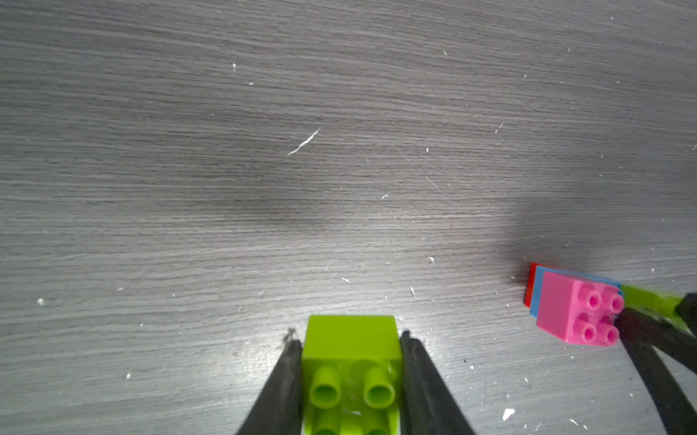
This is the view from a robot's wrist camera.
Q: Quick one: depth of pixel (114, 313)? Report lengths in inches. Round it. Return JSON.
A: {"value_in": 6}
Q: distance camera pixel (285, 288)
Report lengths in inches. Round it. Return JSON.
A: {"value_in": 7}
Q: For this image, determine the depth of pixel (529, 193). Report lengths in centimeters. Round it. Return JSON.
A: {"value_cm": 21}
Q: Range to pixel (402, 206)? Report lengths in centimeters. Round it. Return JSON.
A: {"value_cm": 19}
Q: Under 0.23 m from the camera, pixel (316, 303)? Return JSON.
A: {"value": true}
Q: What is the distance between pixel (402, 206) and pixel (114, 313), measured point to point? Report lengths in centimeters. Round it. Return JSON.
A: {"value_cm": 18}
